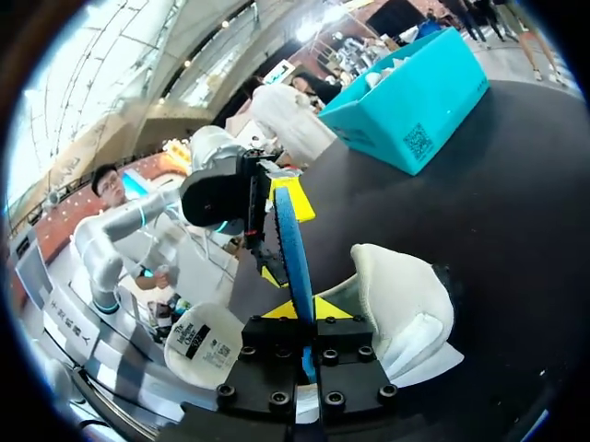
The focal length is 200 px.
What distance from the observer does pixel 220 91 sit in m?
5.163

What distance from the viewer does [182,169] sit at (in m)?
4.186

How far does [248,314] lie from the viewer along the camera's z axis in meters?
0.439

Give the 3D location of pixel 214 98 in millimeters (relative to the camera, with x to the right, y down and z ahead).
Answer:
(-3341, -4588, 5217)

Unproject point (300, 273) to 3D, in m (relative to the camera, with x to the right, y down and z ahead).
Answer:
(-0.003, 0.018, 0.073)

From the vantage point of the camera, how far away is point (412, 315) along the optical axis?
0.252ft

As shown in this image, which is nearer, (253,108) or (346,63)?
(253,108)

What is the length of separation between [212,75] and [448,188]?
23.621 ft

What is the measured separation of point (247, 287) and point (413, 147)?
55.1cm

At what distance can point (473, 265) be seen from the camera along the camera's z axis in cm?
12.7

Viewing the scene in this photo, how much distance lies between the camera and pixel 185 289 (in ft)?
2.661

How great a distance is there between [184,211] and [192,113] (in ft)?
23.754

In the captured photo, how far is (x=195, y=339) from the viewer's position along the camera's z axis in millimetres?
120

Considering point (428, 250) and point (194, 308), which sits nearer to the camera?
point (194, 308)

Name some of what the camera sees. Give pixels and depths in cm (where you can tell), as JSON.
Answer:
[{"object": "shoe", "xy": [402, 300], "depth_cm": 7.8}, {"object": "insole", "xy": [290, 263]}]

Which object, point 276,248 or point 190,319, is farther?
point 276,248

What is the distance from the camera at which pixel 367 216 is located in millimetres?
303

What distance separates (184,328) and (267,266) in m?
0.115
